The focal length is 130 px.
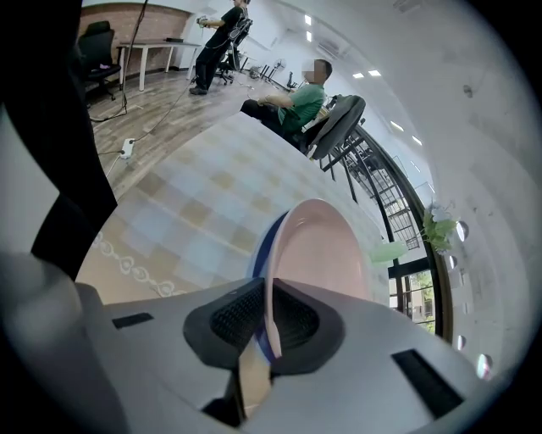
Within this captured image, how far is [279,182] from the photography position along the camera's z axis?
0.253 metres

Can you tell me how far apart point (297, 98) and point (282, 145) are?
2.944ft

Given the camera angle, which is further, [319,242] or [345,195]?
[345,195]

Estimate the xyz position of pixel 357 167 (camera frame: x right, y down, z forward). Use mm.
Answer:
(2501, -1391, 3088)

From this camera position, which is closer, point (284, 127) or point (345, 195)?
point (345, 195)

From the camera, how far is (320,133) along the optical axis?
0.962 meters

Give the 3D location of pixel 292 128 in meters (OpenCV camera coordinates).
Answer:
(0.213, -0.823, 1.050)

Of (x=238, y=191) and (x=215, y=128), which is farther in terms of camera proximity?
(x=215, y=128)

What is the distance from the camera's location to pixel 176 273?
0.110m

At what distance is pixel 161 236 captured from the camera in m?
0.115

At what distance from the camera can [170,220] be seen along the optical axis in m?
0.127

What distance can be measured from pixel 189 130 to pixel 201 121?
10.42 inches

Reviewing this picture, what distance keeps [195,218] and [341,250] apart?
0.221 metres

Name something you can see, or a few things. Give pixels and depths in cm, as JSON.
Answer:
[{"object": "pink plate", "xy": [327, 253], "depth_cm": 17.9}]

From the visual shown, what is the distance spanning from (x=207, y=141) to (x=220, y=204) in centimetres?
13.1

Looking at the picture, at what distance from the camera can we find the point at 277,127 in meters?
1.071

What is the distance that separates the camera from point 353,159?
3.132 meters

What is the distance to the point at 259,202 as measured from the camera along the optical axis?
0.676 feet
